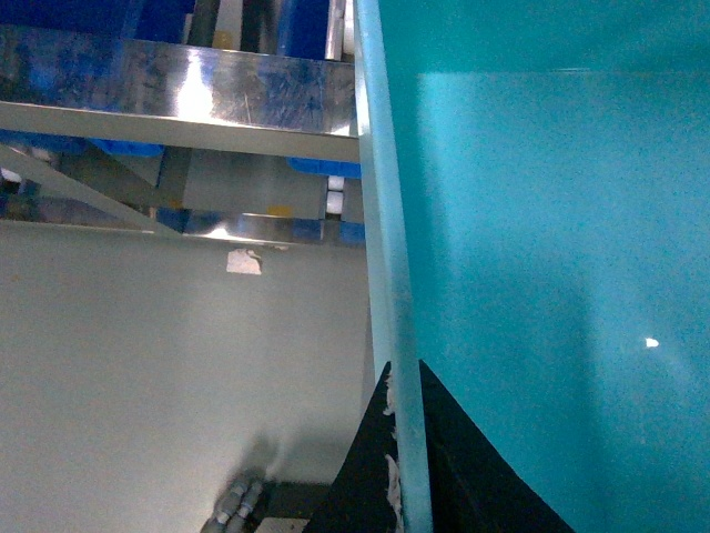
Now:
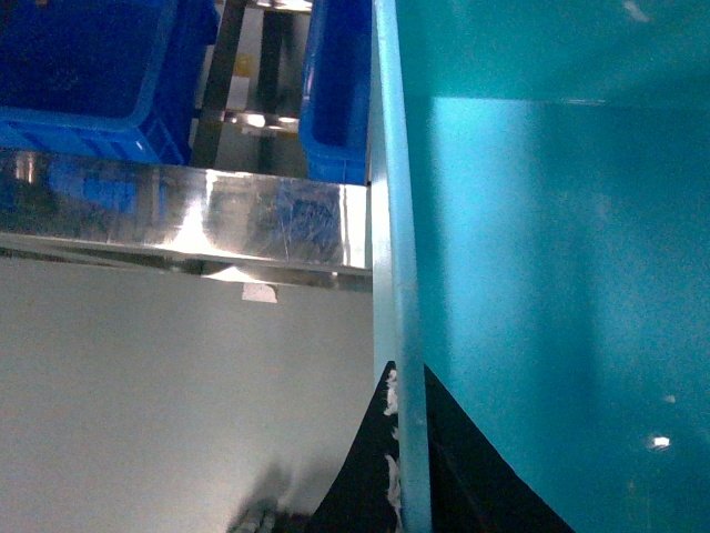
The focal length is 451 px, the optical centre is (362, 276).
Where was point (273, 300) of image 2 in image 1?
[257, 272]
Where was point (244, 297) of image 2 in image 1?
[228, 269]
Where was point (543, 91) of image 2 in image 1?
out of view
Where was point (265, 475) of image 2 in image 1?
[253, 445]
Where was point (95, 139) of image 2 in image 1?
hidden
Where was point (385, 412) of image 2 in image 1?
on the gripper
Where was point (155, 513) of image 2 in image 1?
[144, 488]
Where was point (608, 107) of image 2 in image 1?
out of view
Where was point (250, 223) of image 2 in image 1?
[217, 91]
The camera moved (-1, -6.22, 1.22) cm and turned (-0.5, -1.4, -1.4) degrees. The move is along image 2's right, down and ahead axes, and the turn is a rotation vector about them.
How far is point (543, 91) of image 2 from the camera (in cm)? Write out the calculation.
In image 1: out of view, so can't triangulate
Depth ≈ 19.0 cm
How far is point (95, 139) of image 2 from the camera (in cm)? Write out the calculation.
In image 1: hidden, so can't triangulate
Depth ≈ 46.0 cm
